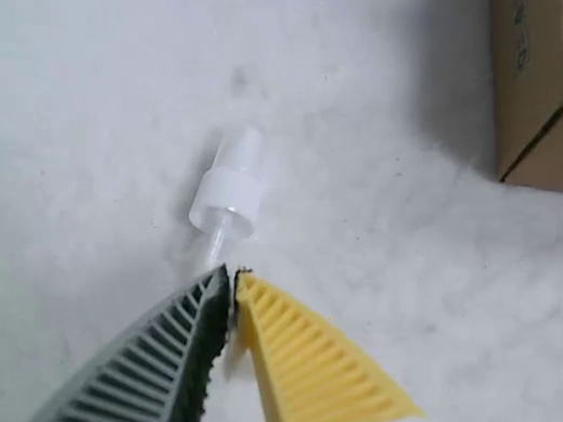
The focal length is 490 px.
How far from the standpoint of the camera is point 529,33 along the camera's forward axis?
17.7 cm

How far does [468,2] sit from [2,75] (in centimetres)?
21.3

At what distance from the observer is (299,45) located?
21.8 cm

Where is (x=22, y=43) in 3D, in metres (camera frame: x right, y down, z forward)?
(-0.117, -0.076, 0.216)

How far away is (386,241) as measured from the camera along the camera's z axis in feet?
0.58

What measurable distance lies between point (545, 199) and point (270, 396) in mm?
140

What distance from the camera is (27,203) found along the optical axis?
7.11 inches

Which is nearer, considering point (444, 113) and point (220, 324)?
point (220, 324)

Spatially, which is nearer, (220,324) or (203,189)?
(220,324)

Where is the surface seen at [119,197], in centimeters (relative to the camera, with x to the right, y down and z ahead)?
(-6.1, -0.5, 18.2)

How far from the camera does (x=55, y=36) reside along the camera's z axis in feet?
0.72

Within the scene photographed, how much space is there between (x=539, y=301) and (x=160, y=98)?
0.16 m

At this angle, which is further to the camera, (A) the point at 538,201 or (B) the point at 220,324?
(A) the point at 538,201

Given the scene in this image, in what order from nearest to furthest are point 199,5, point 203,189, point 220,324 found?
point 220,324 → point 203,189 → point 199,5

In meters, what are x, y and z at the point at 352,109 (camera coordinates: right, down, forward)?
(0.029, -0.042, 0.202)

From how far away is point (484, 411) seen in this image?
0.499 feet

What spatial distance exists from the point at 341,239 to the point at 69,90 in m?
0.13

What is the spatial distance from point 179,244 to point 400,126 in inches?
3.90

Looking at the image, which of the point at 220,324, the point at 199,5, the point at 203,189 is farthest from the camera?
the point at 199,5

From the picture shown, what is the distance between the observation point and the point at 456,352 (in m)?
0.16

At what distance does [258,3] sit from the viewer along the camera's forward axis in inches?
9.02

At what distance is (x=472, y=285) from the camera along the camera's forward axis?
0.17 meters

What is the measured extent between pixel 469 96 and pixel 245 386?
5.72 inches
